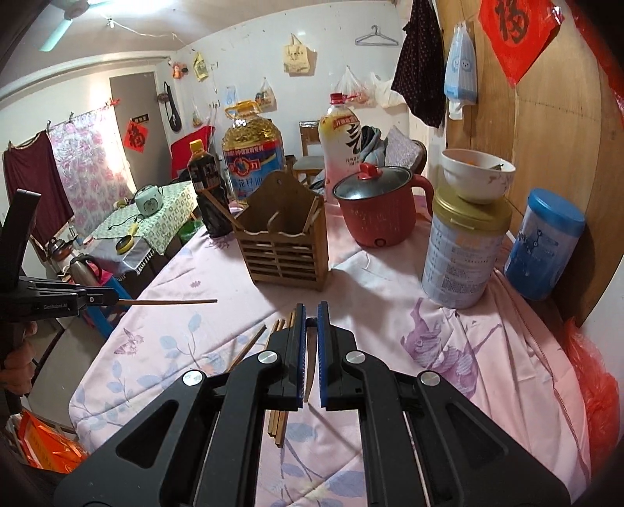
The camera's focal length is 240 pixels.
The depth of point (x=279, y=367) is 2.9in.
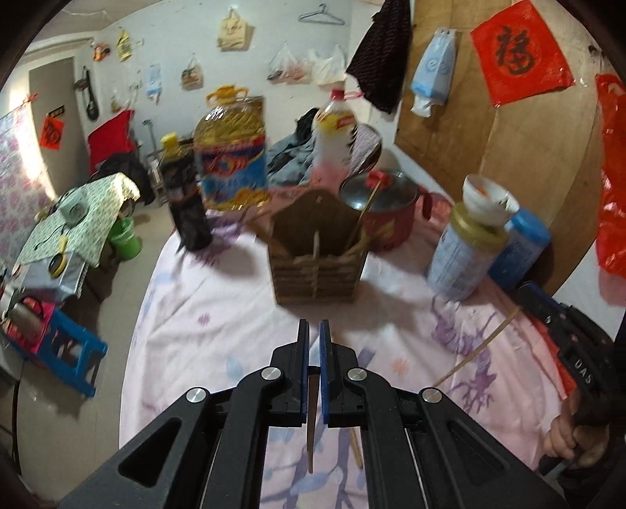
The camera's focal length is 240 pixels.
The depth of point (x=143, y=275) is 54.3in.
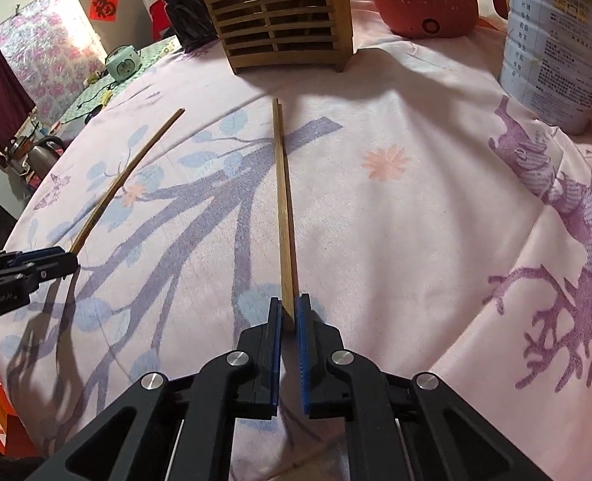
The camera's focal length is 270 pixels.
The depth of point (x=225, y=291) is 5.6in.
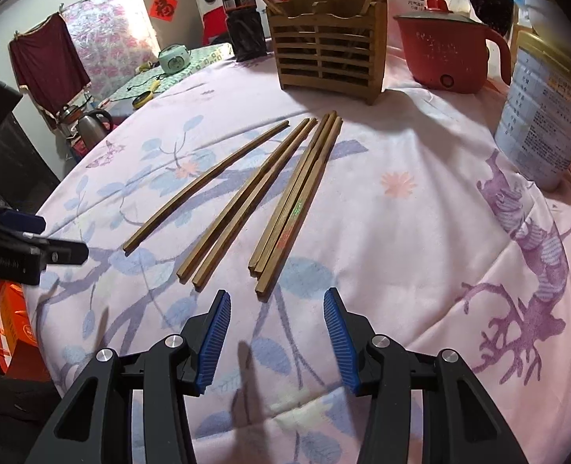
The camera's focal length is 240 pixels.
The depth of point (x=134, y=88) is 55.4in.
